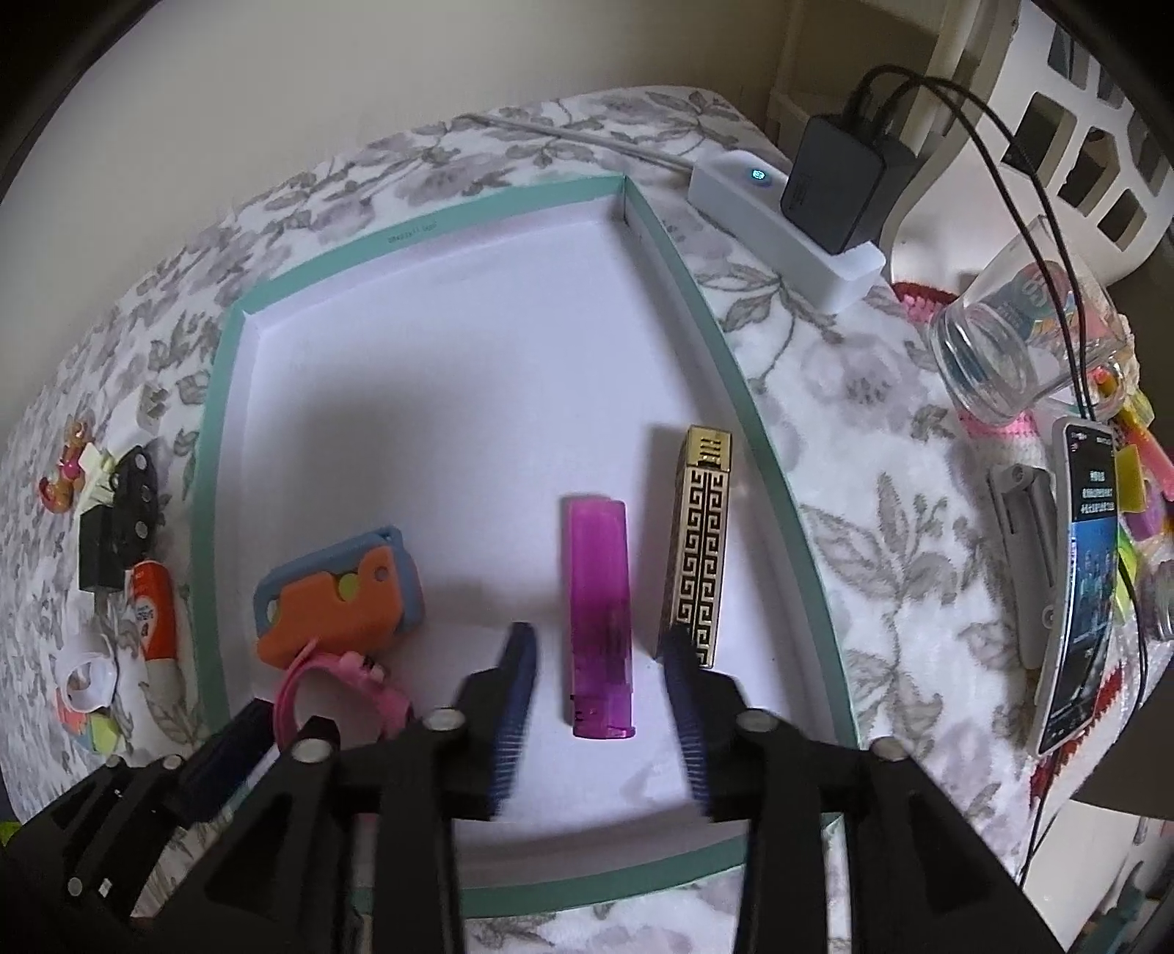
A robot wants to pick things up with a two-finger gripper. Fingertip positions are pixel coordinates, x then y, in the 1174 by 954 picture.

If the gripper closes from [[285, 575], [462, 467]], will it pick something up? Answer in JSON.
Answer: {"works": false, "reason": "finger_hits_object"}

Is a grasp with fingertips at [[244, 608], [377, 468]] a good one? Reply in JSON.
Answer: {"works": false, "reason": "slips"}

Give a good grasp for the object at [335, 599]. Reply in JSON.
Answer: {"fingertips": [[346, 712], [350, 517]]}

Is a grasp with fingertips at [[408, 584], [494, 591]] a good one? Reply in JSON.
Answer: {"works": false, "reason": "misses"}

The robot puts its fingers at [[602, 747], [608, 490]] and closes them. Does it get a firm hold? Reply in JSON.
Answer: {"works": true}

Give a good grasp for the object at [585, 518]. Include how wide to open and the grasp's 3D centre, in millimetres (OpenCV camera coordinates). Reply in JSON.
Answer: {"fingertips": [[539, 617], [663, 614]], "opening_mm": 42, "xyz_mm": [2, 33, 150]}

